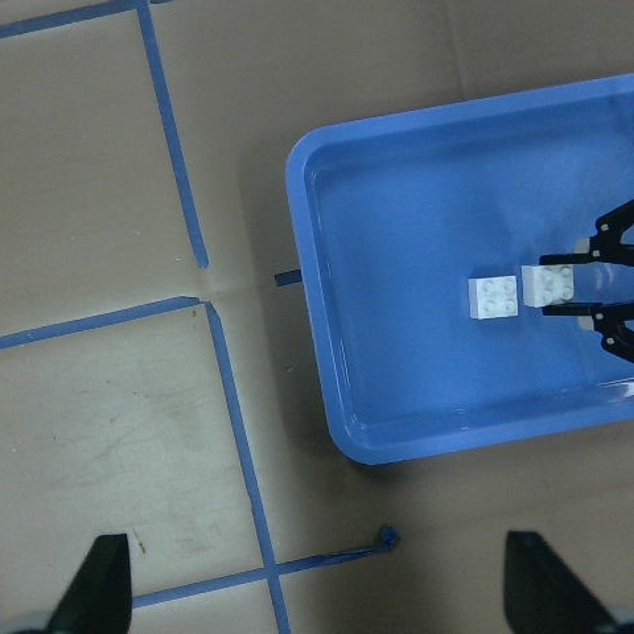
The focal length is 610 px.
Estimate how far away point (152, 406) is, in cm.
50.6
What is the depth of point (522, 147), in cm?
49.6
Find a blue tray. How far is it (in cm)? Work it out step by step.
Location: (415, 204)
Edge pixels: (483, 99), (541, 433)
Apparent size = sqrt((541 - 483)**2 + (433 - 99)**2) = 339 px
Physical size ~ 26.4 cm
Depth = focal length * physical size / apparent size = 610 * 26.4 / 339 = 47.5 cm
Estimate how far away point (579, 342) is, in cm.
50.9
